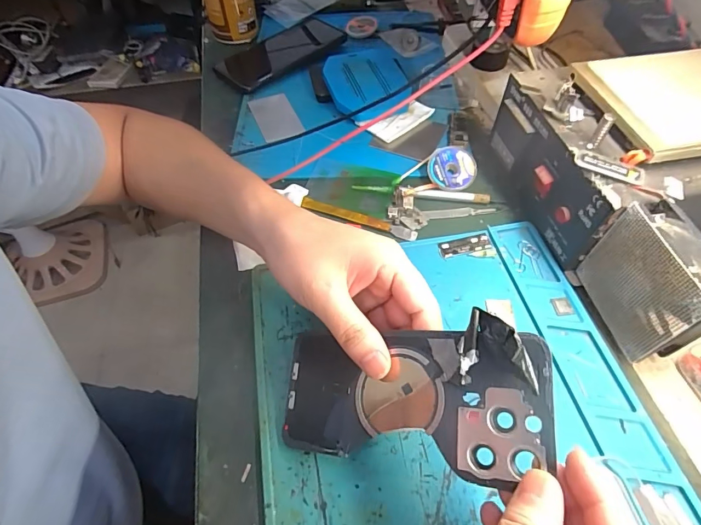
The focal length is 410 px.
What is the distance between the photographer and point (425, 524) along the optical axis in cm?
23.8

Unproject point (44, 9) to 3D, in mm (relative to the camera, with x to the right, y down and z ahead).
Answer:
(-792, -656, 1065)

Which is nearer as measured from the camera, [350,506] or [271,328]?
[350,506]

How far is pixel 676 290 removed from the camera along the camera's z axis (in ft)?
0.799

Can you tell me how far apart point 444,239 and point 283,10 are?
0.436 m

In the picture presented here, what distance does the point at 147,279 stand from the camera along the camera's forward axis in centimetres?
128.4

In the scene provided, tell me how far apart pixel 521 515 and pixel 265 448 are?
155 millimetres

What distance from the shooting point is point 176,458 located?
48.2cm

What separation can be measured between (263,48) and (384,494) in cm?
55.3

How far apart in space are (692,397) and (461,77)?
402mm

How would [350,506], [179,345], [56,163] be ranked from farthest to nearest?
[179,345], [56,163], [350,506]

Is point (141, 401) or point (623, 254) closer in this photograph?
point (623, 254)

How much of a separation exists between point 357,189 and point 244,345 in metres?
0.186

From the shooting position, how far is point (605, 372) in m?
0.290

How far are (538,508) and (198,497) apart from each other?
0.623 feet

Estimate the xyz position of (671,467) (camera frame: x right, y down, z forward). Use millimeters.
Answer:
(196, 125, 251)

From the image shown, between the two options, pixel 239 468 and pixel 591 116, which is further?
pixel 591 116

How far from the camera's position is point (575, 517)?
18.2 centimetres

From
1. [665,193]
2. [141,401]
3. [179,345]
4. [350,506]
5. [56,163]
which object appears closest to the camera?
[350,506]

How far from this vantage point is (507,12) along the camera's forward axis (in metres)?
0.284

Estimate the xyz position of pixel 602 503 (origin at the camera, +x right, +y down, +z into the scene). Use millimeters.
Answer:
(102, 98, 166)

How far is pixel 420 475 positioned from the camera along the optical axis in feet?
0.829

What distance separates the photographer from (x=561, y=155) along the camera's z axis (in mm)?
314
